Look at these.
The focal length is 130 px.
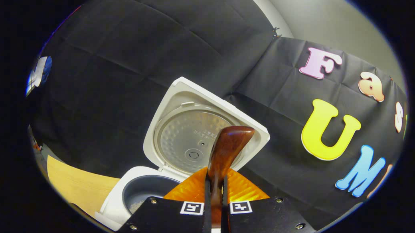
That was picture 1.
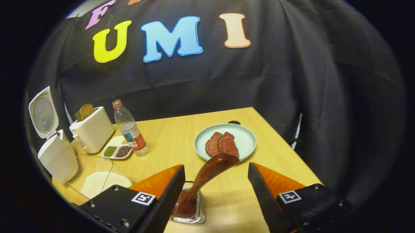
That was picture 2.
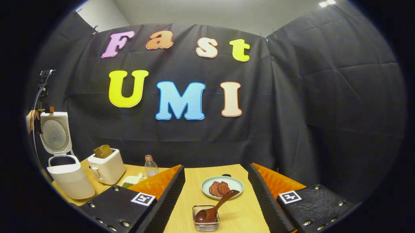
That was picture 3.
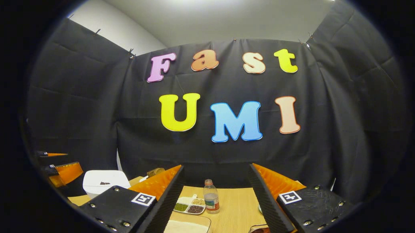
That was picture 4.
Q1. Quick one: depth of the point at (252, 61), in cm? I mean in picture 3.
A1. 98.5 cm

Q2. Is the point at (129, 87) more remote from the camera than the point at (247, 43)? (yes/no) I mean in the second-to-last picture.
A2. No

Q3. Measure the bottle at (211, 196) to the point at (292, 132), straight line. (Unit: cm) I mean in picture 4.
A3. 68.3 cm

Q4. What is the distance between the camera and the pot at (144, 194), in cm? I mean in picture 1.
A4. 39.2 cm

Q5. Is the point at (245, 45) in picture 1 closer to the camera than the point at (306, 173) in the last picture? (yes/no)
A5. No

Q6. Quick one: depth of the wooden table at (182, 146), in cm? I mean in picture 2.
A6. 43.0 cm

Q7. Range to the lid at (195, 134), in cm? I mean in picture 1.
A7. 22.8 cm

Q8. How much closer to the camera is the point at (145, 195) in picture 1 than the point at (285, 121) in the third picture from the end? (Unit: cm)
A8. 28.8 cm

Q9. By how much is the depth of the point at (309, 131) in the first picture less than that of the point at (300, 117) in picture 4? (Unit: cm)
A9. 23.2 cm

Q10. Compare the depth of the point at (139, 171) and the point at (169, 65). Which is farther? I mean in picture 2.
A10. The point at (169, 65)

